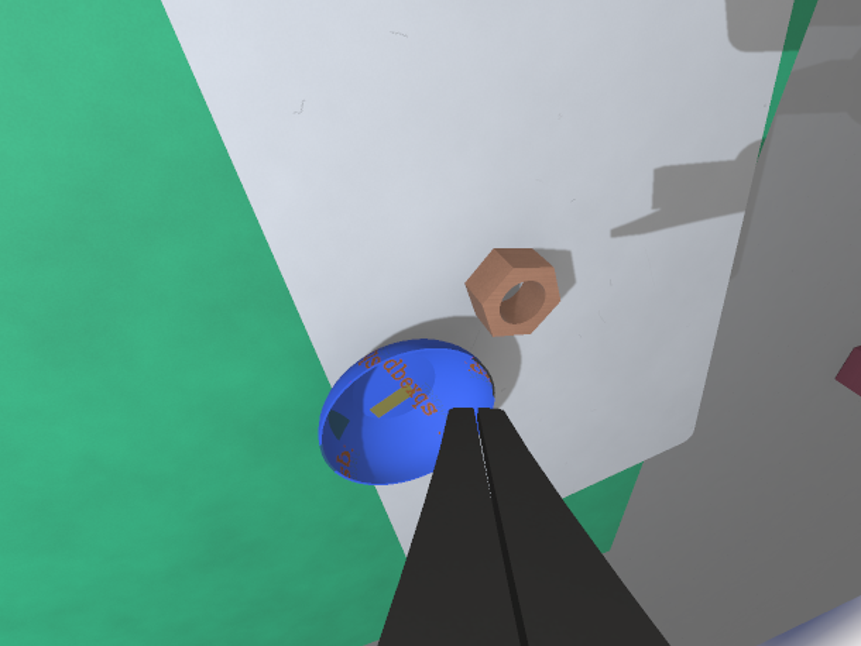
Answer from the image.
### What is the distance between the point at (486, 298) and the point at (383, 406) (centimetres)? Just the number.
8.8

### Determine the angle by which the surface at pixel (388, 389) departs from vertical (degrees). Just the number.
90

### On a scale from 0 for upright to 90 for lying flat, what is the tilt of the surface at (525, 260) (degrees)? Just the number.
1

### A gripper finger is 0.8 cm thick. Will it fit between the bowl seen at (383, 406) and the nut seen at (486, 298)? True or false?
true

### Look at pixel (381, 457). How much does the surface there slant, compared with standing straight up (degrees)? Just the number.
37

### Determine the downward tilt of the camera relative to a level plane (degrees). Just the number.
48

